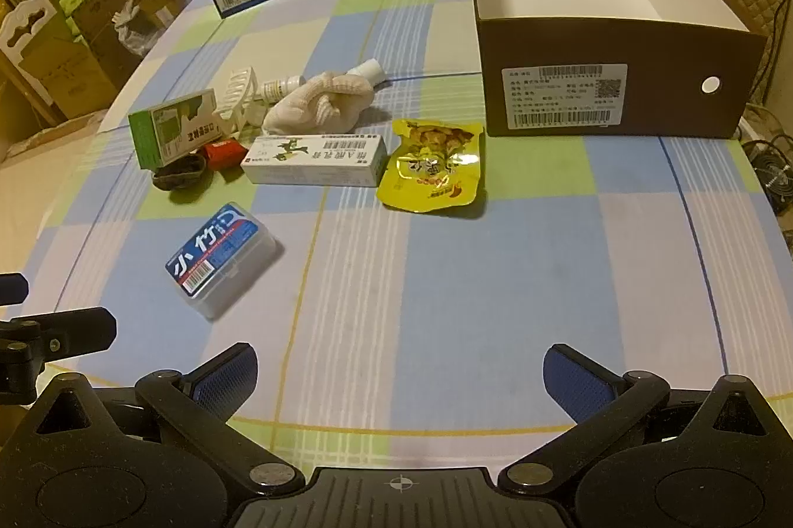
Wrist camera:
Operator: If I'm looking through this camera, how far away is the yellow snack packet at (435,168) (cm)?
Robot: Around 34.9 cm.
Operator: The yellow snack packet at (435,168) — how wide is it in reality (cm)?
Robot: About 7.7 cm, judging by the image.
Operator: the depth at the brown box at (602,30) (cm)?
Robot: That's 27.0 cm.
